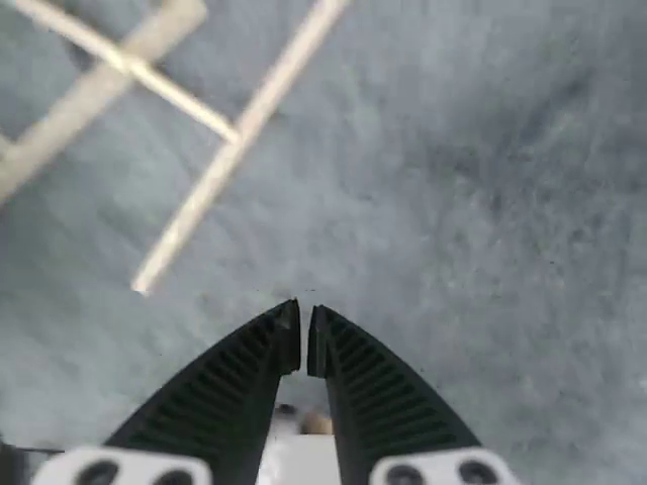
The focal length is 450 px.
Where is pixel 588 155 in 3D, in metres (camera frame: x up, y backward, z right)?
(0.036, -0.189, 0.105)

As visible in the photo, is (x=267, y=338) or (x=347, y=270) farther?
(x=347, y=270)

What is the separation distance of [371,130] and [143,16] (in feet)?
0.33

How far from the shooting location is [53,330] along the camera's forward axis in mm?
215

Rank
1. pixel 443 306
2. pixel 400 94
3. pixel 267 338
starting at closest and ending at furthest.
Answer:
pixel 267 338, pixel 400 94, pixel 443 306

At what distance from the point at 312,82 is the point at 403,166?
51 mm

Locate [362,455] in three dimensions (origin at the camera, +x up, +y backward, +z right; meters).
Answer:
(-0.037, -0.079, 0.005)

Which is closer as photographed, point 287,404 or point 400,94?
point 400,94

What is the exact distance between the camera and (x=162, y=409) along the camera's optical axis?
0.284 ft

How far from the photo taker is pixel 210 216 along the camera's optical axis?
0.20 meters

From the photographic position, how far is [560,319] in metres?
0.21

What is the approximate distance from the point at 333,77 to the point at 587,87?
10.2 cm

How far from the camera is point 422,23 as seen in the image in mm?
179

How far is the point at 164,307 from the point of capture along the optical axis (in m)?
0.21

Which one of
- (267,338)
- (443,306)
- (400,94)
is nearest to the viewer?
(267,338)

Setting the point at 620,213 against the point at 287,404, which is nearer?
the point at 620,213

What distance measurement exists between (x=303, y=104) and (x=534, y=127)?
0.10m

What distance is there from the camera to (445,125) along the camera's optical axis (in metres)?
0.19

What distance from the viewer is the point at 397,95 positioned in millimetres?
186

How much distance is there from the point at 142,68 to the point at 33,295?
116mm

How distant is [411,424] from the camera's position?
3.35 inches

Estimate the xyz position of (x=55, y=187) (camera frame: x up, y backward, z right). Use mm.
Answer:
(24, -196, -119)

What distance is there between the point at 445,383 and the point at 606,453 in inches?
3.64
